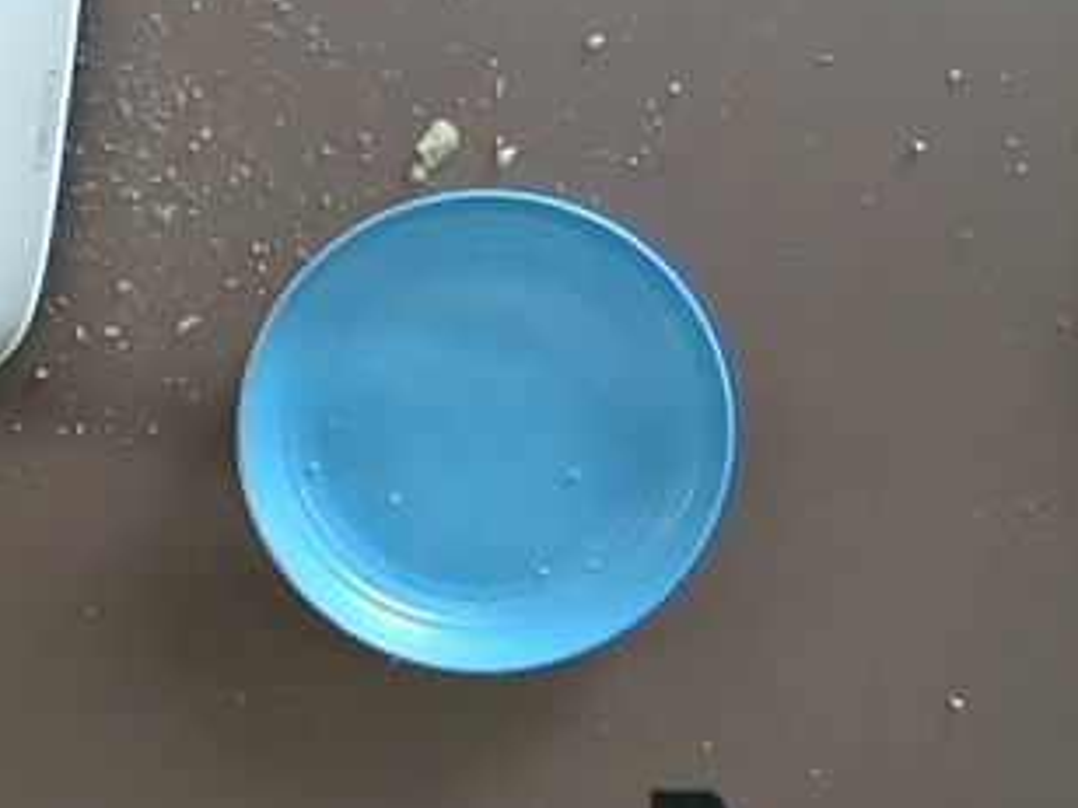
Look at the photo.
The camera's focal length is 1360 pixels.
Side to side, the width of the blue plate is about 20 centimeters.
The camera sees the blue plate at a depth of 56 centimeters.
